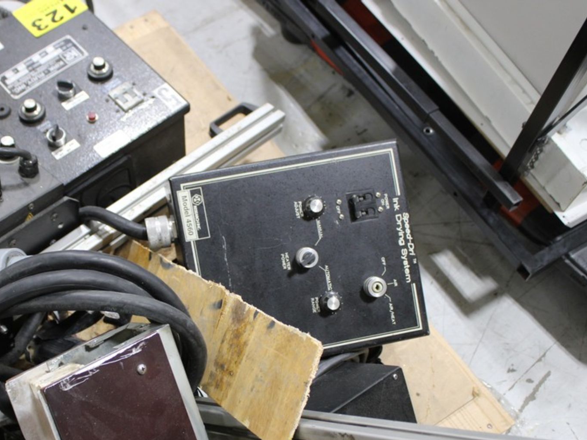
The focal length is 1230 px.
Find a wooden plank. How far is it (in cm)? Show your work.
Pixel: (243, 352)
Opposite edges: (132, 240), (298, 423)
Apparent span = √((298 - 132)² + (423 - 240)²) = 247 px
Real span ≈ 23.3 cm
Distance = focal length · real span / apparent span = 1230 · 23.3 / 247 = 116.0 cm
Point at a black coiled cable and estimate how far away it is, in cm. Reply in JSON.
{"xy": [61, 295], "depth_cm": 107.9}
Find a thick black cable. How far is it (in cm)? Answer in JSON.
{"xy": [101, 305], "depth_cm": 107.1}
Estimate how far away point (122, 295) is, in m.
1.073
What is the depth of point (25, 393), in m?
1.057
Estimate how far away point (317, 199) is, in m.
1.261
